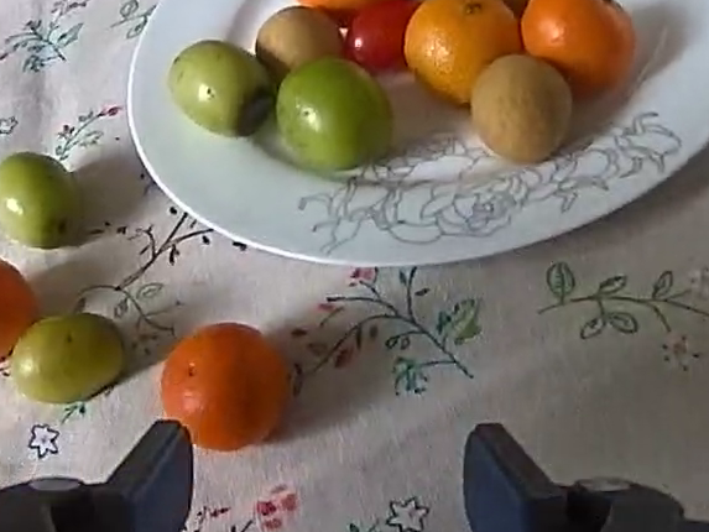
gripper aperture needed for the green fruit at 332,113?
1.2 in
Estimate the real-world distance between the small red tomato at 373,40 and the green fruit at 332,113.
1.6 in
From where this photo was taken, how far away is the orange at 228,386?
8.1 in
